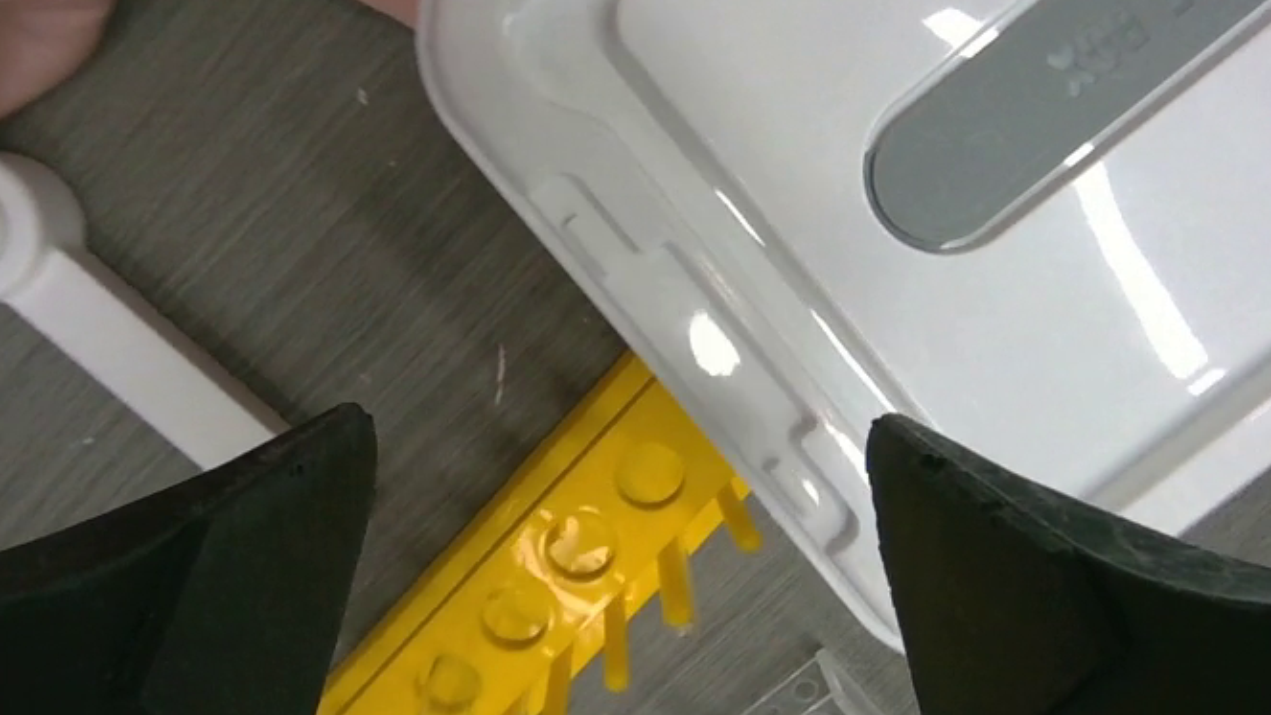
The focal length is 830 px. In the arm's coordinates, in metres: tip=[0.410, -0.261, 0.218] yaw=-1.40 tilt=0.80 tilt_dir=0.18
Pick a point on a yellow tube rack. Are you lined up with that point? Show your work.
Yellow tube rack: pixel (579, 545)
Spot straight below the gripper: (625, 329)
Offset right in the image ≈ -0.013 m
Offset up in the image ≈ -0.060 m
Image right, in the arm's axes = (cos(yaw), sin(yaw)) = (cos(-1.40), sin(-1.40)) = (0.170, -0.985)
Image up, in the arm's axes = (-sin(yaw), cos(yaw)) = (0.985, 0.170)
Move = offset right × image right + offset up × image up = -0.013 × (0.170, -0.985) + (-0.060) × (0.985, 0.170) = (-0.061, 0.003) m
New position = tip + move = (0.410, -0.261) + (-0.061, 0.003) = (0.349, -0.258) m
Length of the move = √((-0.061)² + 0.003²) = 0.061 m
Lined up (within 0.02 m)? 0.061 ≥ 0.02, so no
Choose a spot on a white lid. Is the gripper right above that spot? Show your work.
White lid: pixel (696, 10)
Spot straight below the gripper: (625, 329)
Offset right in the image ≈ 0.015 m
Offset up in the image ≈ 0.081 m
Image right, in the arm's axes = (cos(yaw), sin(yaw)) = (cos(-1.40), sin(-1.40)) = (0.170, -0.985)
Image up, in the arm's axes = (-sin(yaw), cos(yaw)) = (0.985, 0.170)
Move = offset right × image right + offset up × image up = 0.015 × (0.170, -0.985) + 0.081 × (0.985, 0.170) = (0.082, -0.001) m
New position = tip + move = (0.410, -0.261) + (0.082, -0.001) = (0.492, -0.262) m
Length of the move = √(0.082² + (-0.001)²) = 0.082 m
Lined up (within 0.02 m)? 0.082 ≥ 0.02, so no
